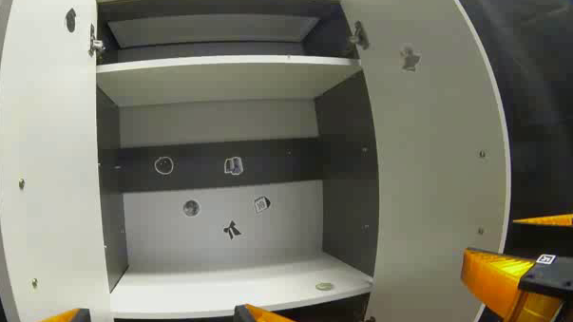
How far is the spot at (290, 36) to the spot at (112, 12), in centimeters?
44.0

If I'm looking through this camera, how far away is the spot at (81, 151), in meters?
0.318

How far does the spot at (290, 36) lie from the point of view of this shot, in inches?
29.0

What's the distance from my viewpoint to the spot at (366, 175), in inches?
22.8

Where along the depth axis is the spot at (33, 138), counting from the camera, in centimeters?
19.4

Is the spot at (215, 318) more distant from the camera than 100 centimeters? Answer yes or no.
no

